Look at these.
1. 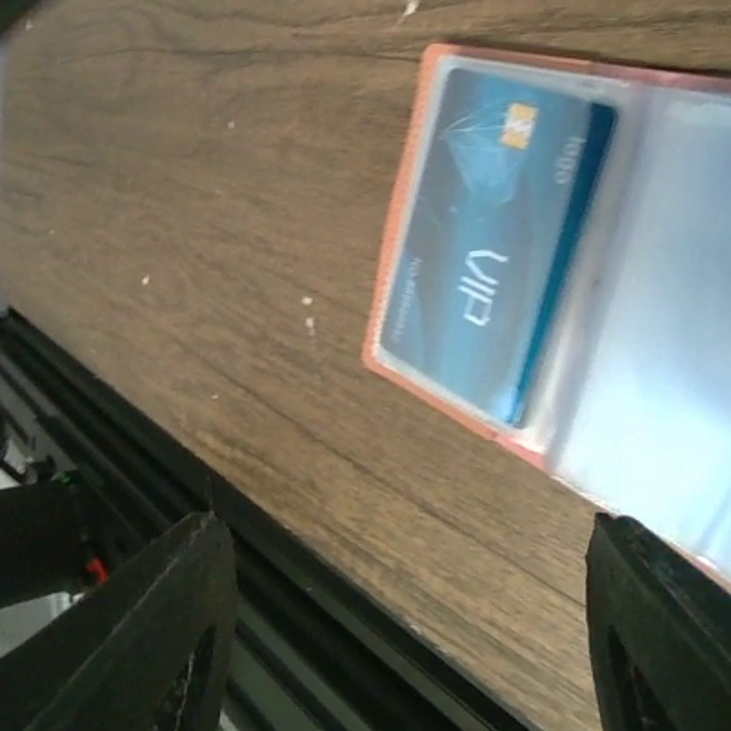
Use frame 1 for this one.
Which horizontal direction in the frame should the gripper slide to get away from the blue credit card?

Left

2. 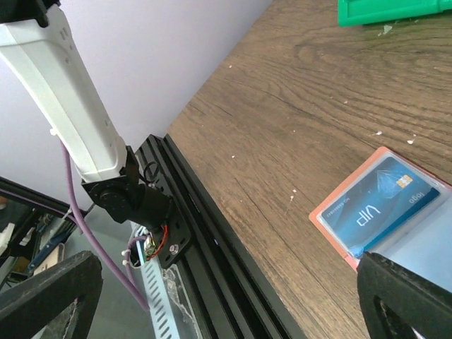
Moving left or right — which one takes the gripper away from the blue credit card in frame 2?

Left

